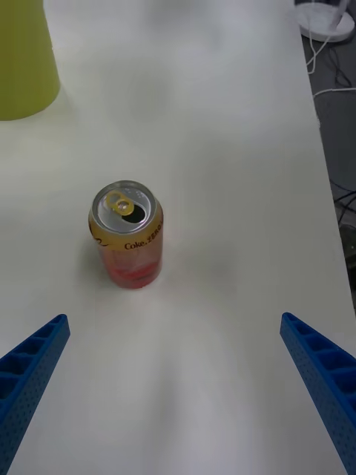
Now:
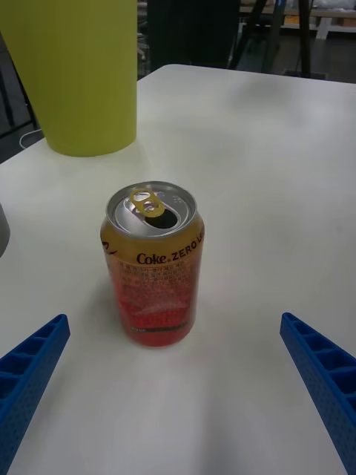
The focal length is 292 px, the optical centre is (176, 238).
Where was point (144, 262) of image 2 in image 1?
[130, 247]
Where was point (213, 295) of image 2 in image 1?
[170, 240]
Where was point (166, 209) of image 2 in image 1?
[135, 205]
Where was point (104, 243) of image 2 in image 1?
[96, 239]
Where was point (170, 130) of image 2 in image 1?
[92, 69]
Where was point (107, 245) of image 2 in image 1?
[100, 240]
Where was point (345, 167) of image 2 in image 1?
[259, 96]
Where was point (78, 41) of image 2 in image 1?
out of view
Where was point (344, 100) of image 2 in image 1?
[256, 5]
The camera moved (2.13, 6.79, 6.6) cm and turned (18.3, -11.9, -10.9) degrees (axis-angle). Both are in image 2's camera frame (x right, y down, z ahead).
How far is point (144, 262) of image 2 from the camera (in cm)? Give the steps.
In image 1: (130, 247)
Lens distortion: small
With the camera's turn undone = (130, 247) rotated by (-18.3, 11.9, 10.9) degrees = (180, 340)
Shift in y = 340 − 262 = 78 px
Pixels from centre = 340 − 238 = 102 px
Depth = (focal length × move down − pixels from centre × move ahead) / shift = (292 × 6.79 − 102 × 6.6) / 78 = (1982.68 − 673.2) / 78 = 1309.48 / 78 = 16.8 cm
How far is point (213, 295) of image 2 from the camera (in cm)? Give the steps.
In image 1: (170, 240)
Lens distortion: small
With the camera's turn undone = (170, 240) rotated by (-18.3, 11.9, 10.9) degrees = (223, 342)
Shift in y = 342 − 295 = 47 px
Pixels from centre = 342 − 238 = 104 px
Depth = (focal length × move down − pixels from centre × move ahead) / shift = (292 × 6.79 − 104 × 6.6) / 47 = (1982.68 − 686.4) / 47 = 1296.28 / 47 = 27.6 cm
